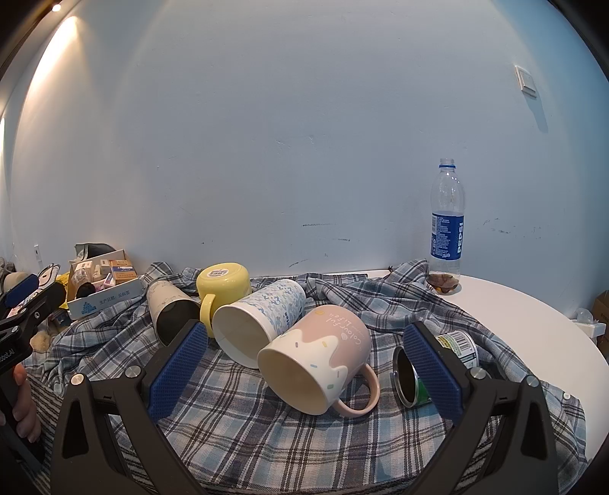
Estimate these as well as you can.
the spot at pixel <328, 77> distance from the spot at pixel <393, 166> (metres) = 0.238
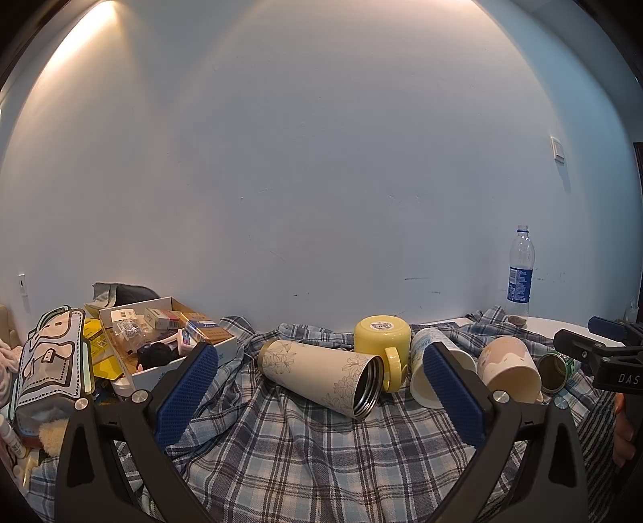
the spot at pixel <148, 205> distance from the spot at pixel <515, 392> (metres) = 0.733
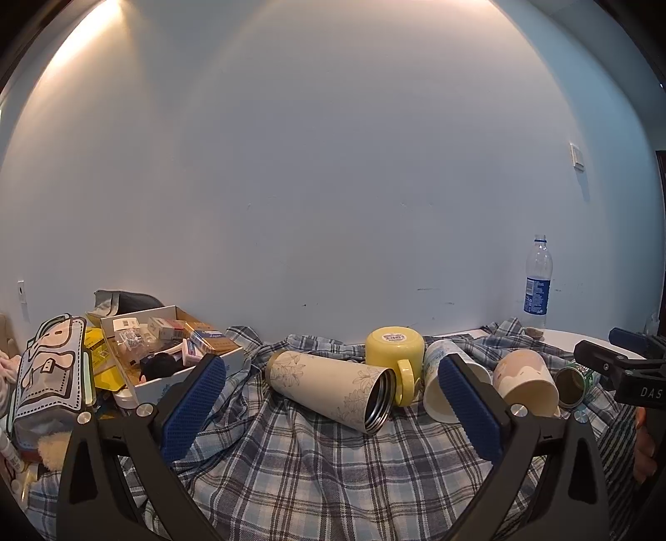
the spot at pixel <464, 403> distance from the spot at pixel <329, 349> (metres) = 0.393
